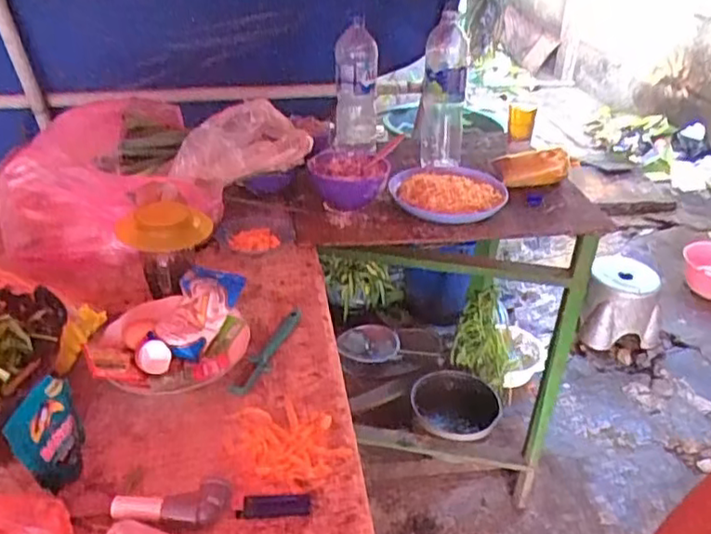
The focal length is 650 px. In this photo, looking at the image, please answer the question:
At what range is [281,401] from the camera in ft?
2.524

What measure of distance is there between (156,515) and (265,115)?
584 millimetres

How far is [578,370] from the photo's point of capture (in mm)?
2047

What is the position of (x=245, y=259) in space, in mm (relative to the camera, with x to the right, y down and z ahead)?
(-177, -13, 1045)

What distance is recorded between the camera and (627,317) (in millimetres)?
2169

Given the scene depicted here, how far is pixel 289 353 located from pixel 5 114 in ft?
4.524

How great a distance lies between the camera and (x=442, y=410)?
1.784 metres

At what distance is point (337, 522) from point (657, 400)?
160.2cm

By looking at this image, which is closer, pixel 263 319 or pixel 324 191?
pixel 263 319

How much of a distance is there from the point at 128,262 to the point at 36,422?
37.9 centimetres

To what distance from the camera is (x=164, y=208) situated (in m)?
0.872

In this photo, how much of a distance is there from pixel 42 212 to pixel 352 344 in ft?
4.076

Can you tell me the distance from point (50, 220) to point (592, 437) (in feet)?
4.912

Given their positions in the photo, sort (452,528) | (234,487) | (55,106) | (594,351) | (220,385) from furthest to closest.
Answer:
(594,351) > (55,106) > (452,528) > (220,385) > (234,487)

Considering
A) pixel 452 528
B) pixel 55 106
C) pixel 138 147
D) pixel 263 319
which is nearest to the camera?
pixel 263 319

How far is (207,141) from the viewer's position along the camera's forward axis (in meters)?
0.936

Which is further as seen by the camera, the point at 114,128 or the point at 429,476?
the point at 429,476

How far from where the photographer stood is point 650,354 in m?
2.131

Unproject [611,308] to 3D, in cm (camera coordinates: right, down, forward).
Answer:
(83.8, 13.6, 210.7)

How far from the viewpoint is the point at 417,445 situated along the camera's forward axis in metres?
1.575

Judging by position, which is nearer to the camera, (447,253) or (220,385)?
(220,385)

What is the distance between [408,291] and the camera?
7.301 ft

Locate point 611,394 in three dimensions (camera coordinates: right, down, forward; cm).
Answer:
(77.3, 38.7, 194.5)
